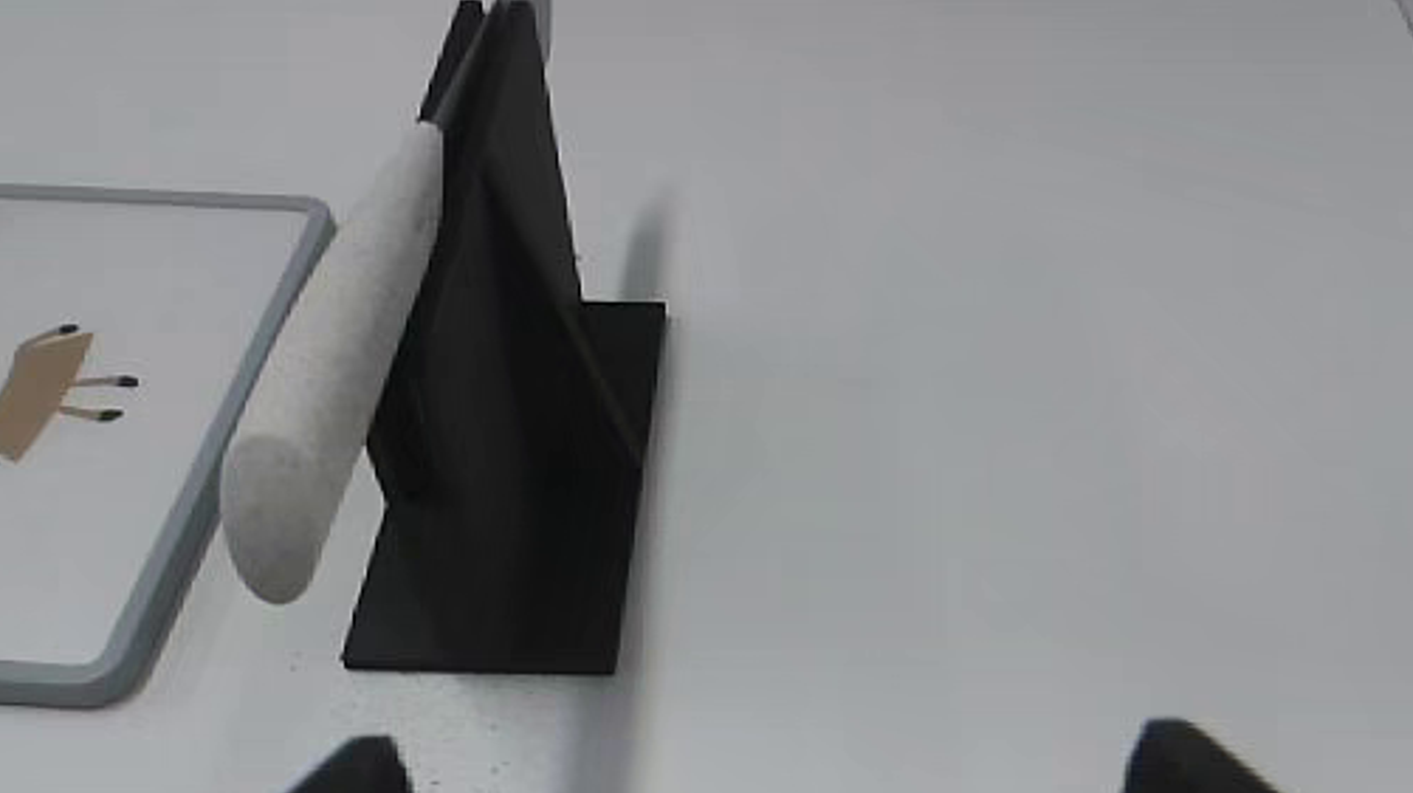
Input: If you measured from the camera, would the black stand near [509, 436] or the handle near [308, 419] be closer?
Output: Looks like the handle.
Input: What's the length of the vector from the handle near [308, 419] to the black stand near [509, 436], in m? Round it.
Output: The distance is about 0.13 metres.
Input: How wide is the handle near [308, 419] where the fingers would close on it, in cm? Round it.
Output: Probably around 2 centimetres.
